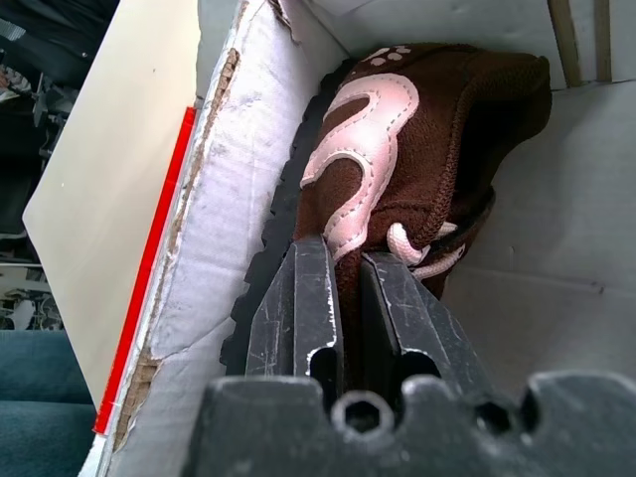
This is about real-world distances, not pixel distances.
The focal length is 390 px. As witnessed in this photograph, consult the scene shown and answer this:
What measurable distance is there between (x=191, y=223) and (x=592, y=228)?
0.380ft

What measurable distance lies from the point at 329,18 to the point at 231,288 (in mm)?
104

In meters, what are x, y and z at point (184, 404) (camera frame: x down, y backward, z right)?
(0.049, -0.114, -0.038)

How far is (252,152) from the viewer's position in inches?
5.19

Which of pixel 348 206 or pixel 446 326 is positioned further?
pixel 348 206

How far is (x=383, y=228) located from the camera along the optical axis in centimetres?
9.6

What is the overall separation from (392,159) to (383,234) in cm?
2.0

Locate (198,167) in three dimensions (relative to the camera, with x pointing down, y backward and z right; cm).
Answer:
(-2.1, -11.6, -3.4)

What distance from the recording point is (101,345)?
11.56 inches

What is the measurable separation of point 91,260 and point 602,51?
368 mm

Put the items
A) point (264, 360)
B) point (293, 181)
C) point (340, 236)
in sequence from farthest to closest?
point (293, 181), point (340, 236), point (264, 360)

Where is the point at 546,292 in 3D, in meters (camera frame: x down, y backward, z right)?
(0.016, -0.115, 0.069)

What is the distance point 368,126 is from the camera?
0.343ft

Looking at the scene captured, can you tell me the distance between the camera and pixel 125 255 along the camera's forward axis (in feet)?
0.989

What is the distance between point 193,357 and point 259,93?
0.287ft

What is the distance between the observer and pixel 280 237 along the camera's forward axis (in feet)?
0.422

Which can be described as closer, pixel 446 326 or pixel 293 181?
pixel 446 326

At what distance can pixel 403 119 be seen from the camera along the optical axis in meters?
0.103

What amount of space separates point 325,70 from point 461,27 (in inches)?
2.10

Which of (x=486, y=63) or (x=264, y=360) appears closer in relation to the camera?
(x=264, y=360)

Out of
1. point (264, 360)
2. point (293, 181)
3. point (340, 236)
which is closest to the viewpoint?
point (264, 360)

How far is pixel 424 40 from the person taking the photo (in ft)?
0.442

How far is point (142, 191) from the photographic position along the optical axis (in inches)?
12.05
